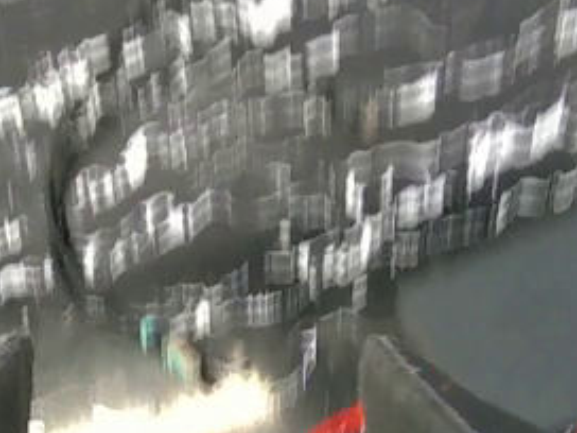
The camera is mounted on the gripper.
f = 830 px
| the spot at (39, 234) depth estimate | 0.551 m |
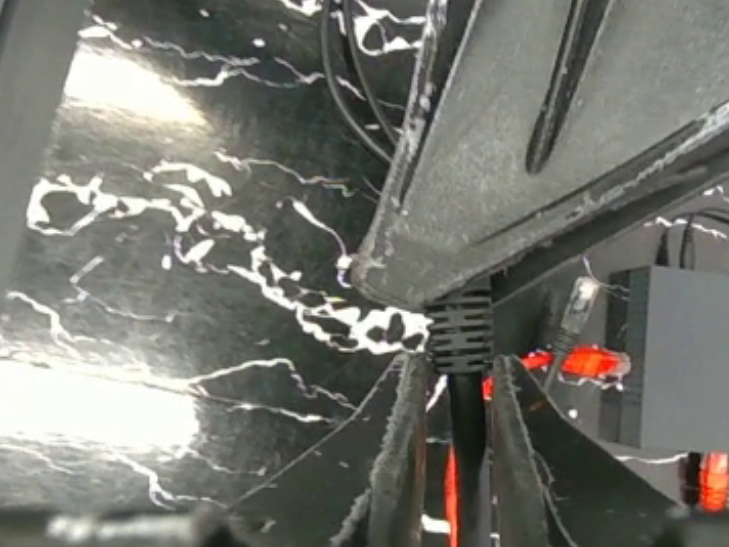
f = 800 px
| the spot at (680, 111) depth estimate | 0.118 m |
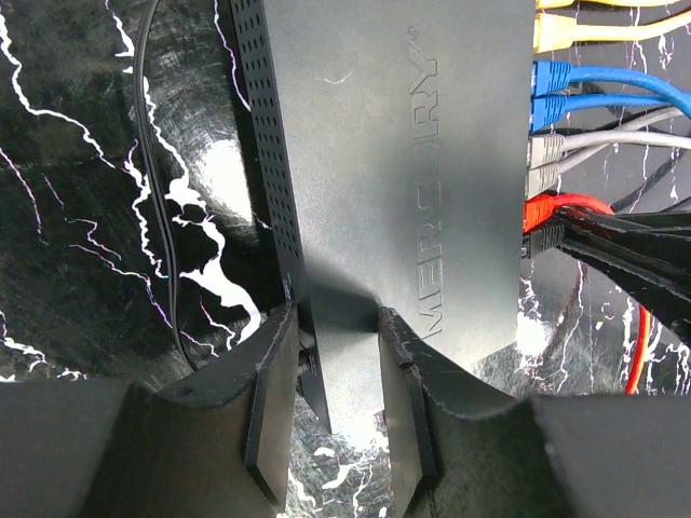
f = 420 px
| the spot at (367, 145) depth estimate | 0.128 m |
